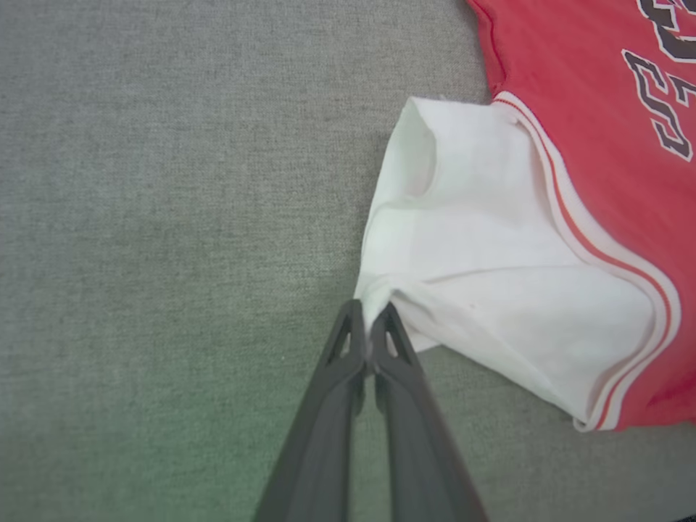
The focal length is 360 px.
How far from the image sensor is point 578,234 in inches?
5.29

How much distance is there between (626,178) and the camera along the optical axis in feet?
0.496

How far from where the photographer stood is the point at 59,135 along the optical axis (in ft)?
0.461

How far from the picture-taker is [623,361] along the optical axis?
0.408 ft

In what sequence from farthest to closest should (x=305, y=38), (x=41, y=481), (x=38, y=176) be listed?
(x=305, y=38) → (x=38, y=176) → (x=41, y=481)

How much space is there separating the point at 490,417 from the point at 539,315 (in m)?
0.044

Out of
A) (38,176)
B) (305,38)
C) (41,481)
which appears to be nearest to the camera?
(41,481)

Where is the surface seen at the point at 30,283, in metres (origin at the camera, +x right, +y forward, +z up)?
(-0.107, 0.124, -0.008)

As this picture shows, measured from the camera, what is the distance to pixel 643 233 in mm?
140

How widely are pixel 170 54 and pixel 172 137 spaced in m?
0.041

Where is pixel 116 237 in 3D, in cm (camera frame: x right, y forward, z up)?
(-8.2, 13.1, 0.8)

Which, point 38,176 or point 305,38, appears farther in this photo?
point 305,38

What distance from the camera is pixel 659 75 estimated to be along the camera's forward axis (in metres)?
0.187

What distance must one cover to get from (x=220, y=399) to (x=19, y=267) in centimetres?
8.2

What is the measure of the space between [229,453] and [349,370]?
70 mm

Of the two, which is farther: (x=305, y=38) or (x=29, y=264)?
(x=305, y=38)

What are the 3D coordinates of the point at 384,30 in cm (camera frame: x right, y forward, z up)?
(1.8, 17.3, 11.1)

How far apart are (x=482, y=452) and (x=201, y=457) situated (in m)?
0.099

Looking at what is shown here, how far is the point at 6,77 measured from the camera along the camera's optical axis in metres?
0.148

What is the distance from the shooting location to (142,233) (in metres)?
0.133

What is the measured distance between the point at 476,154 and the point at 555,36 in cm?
11.6

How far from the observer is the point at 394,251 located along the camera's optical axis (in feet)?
0.411
